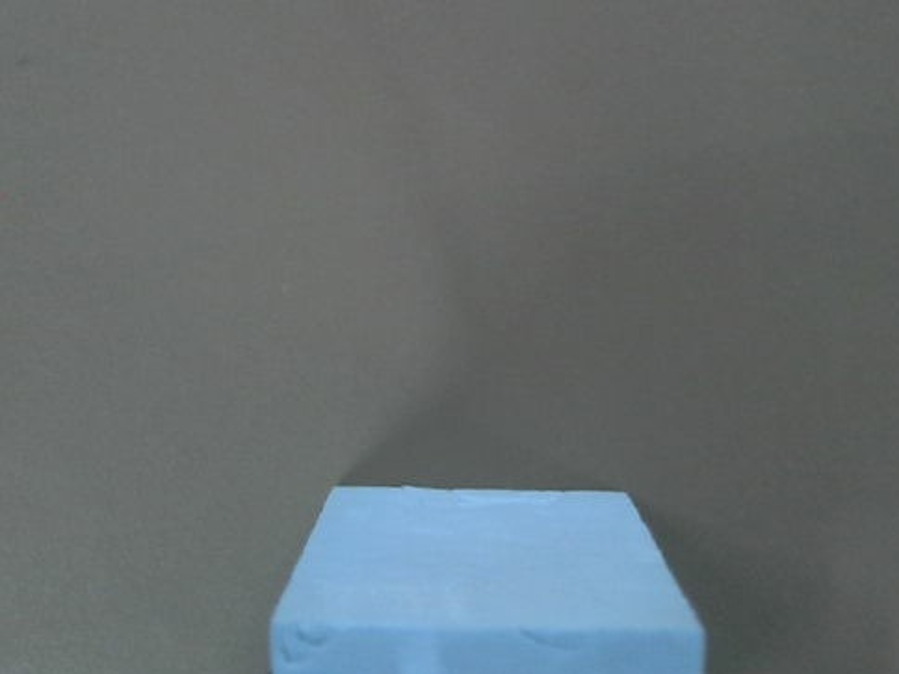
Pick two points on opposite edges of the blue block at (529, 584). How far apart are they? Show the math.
Real span ≈ 6.0 cm
Opposite edges: (288, 584), (675, 584)
Apparent span = 675 − 288 = 387 px
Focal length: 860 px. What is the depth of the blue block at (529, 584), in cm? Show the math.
Depth = focal length × real span / apparent span = 860 × 6.0 / 387 = 13.3 cm
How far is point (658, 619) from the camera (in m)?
0.123
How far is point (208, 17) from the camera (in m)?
0.184
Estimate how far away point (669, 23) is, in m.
0.179
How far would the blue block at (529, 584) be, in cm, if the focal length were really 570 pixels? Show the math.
Depth = focal length × real span / apparent span = 570 × 6.0 / 387 = 8.8 cm
